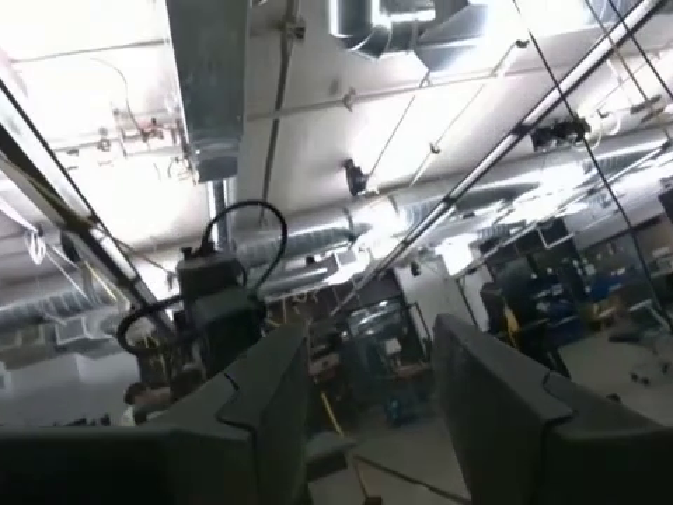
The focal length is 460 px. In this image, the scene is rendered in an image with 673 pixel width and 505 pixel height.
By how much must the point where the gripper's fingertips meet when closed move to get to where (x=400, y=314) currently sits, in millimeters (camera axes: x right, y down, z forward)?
(756, 730, 5348)

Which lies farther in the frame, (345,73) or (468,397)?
(345,73)

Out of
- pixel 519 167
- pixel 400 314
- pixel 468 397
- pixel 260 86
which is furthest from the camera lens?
pixel 400 314

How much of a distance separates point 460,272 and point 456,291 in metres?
0.225

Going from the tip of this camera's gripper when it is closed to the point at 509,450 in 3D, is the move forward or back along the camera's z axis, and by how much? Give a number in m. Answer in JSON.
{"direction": "back", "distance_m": 0.038}

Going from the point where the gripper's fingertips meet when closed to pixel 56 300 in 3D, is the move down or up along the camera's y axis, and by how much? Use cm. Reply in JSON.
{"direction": "down", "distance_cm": 42.0}

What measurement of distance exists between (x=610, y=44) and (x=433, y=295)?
308.2 cm

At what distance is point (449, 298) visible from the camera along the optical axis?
5413 mm

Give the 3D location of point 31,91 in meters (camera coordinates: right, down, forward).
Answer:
(-1.606, -0.846, 2.355)

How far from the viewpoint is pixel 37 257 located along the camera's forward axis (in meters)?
3.669

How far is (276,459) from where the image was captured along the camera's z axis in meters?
0.071

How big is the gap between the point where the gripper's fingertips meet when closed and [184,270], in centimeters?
34.5

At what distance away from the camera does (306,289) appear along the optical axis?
5.341 metres

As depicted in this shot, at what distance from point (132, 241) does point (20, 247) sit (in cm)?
83.9

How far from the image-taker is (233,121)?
2.544 m

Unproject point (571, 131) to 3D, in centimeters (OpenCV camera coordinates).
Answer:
(239.4, -123.7, 461.6)

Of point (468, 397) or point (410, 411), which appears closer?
point (468, 397)

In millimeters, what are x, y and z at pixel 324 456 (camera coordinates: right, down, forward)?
(-32, 549, 1212)

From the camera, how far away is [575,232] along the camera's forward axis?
17.387 ft

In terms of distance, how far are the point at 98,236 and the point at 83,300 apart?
1913mm

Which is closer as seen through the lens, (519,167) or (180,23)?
(180,23)

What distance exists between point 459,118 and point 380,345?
8.990 feet

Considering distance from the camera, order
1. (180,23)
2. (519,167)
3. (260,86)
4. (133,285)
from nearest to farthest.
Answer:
(180,23) → (260,86) → (133,285) → (519,167)

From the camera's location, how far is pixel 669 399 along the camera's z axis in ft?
11.771

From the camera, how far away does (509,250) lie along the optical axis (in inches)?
213.05

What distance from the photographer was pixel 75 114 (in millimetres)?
2597

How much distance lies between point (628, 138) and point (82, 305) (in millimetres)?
5977
